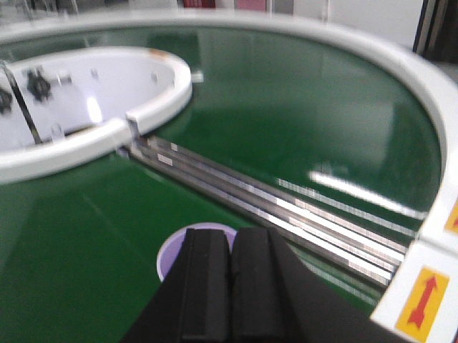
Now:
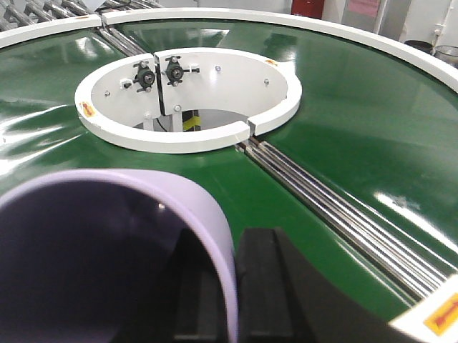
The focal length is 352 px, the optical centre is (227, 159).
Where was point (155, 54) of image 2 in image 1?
[6, 68]
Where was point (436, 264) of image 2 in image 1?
[384, 234]
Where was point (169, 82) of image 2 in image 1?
[35, 99]
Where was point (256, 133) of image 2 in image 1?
[140, 129]
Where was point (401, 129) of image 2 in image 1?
[308, 95]
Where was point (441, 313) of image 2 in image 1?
[415, 302]
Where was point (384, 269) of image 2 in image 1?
[324, 259]
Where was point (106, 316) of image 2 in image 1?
out of view
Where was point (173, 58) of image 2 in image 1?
[32, 69]
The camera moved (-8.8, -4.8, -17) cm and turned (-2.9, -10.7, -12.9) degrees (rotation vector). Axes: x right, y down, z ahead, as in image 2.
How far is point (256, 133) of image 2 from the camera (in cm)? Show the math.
Same point in image 1: (140, 129)
Lens distortion: small
Without the rotation = (140, 129) rotated by (2.9, 10.7, 12.9) degrees = (217, 101)
Parallax in x = 217 − 256 = -39 px
Pixels from centre = 217 − 227 = -10 px
Depth = (focal length × move right − pixels from centre × move ahead) / parallax = (352 × (-8.8) − (-10) × (-17)) / (-39) = (-3097.6 − 170) / (-39) = -3267.6 / (-39) = 83.8 cm
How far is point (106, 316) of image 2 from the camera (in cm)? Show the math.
Same point in image 1: out of view, so can't triangulate
Estimated depth ≈ 14.8 cm
